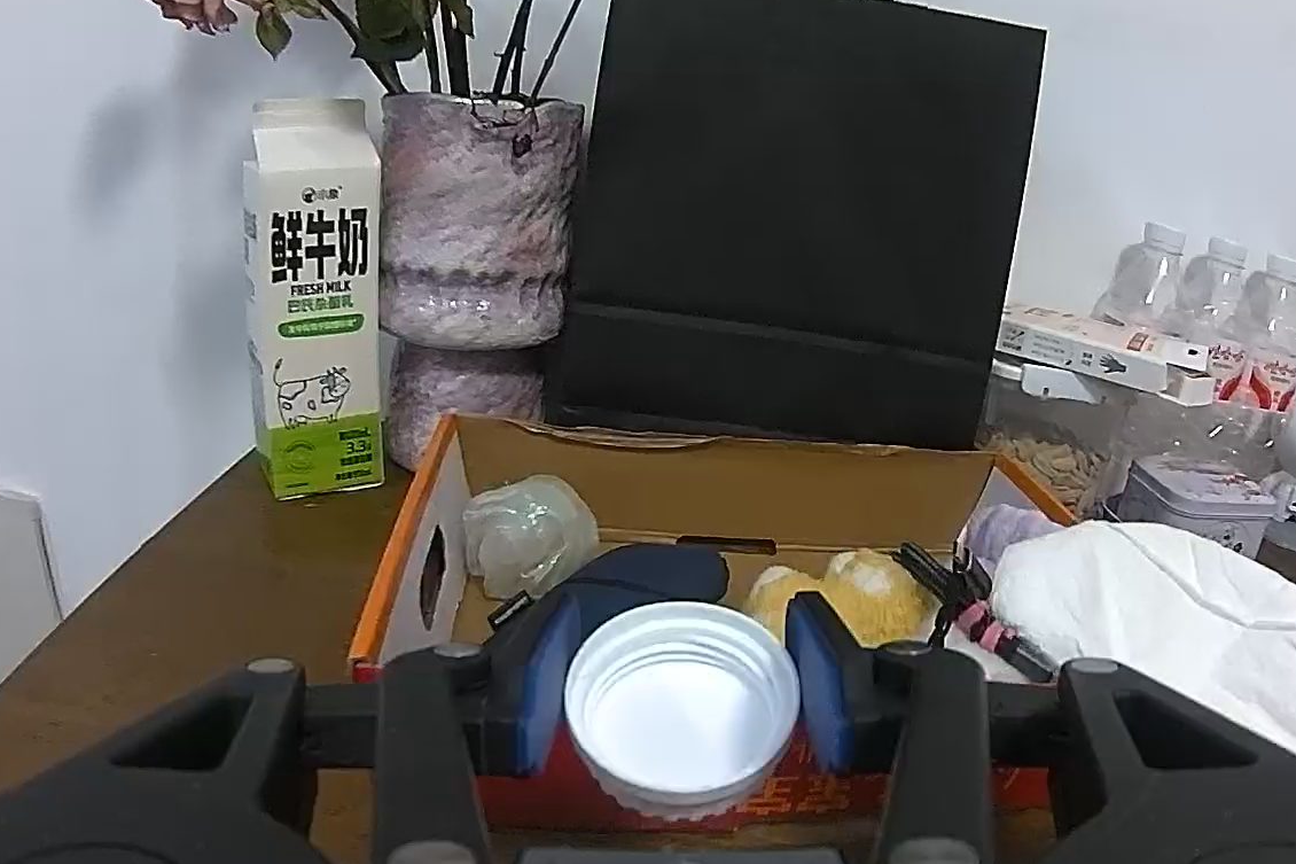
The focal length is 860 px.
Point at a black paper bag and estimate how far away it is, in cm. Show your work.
Position in the image: (806, 173)
Endpoints: (577, 188), (1011, 256)
Size in pixels = √((1011 − 577)² + (256 − 188)²) = 439 px
True size ≈ 25.0 cm
Depth = focal length × true size ÷ size in pixels = 860 × 25.0 ÷ 439 = 49.0 cm
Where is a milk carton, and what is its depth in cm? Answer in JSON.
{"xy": [310, 184], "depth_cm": 42.5}
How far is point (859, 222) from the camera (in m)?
0.469
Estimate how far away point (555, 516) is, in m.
0.398
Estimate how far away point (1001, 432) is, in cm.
52.5
